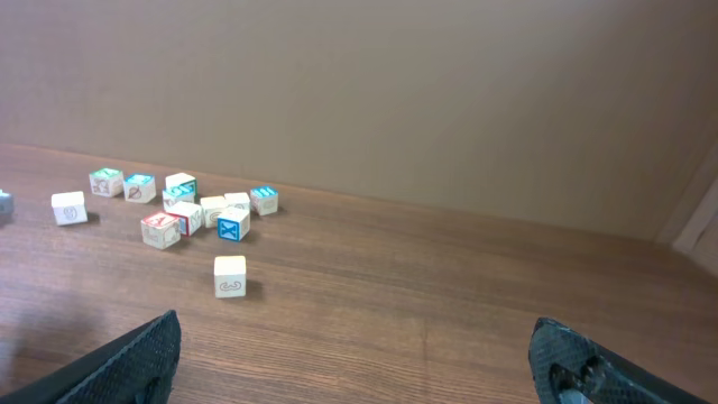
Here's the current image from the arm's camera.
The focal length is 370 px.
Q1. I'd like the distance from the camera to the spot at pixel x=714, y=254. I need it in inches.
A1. 22.9in

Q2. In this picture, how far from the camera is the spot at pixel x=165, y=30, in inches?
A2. 21.7in

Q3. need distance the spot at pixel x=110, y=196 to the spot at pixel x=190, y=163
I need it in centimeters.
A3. 15.0cm

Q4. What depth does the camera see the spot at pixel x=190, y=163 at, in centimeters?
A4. 64.1cm

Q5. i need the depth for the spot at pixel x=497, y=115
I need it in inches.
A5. 22.6in

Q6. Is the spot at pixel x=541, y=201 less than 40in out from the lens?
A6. yes

